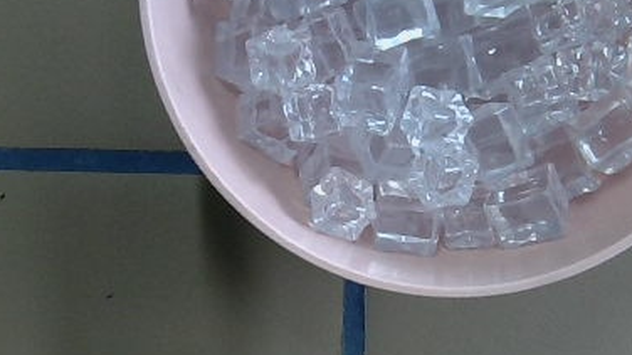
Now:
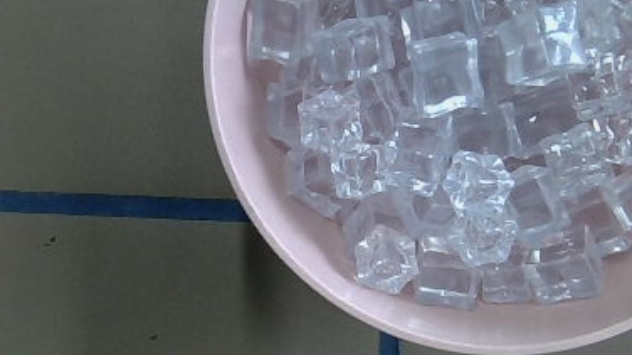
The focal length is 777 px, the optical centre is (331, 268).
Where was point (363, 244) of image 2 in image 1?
[318, 189]
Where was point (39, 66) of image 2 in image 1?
out of view
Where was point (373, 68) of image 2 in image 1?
[326, 2]
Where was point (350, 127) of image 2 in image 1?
[303, 65]
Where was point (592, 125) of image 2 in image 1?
[556, 58]
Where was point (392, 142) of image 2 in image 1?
[345, 77]
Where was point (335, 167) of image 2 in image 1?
[287, 108]
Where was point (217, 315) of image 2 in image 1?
[175, 272]
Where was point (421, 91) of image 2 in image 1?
[374, 24]
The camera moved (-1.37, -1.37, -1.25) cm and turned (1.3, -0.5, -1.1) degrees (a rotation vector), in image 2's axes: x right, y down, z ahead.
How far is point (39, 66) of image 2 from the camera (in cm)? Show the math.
Same point in image 1: out of view, so can't triangulate
Depth by eye: about 36.1 cm
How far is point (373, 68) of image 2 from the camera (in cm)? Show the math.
Same point in image 1: (326, 2)
Lens distortion: small
Corrected for the turn = (326, 2) rotated by (-1.3, 0.5, 1.1) degrees = (338, 22)
Disparity in y = 22 - 68 = -46 px
Pixels from centre = 22 - 268 = -246 px
Depth = (focal length * move down - pixels from centre * move ahead) / disparity = (777 * (-1.37) - (-246) * (-1.25)) / (-46) = (-1064.49 - 307.5) / (-46) = -1371.99 / (-46) = 29.8 cm
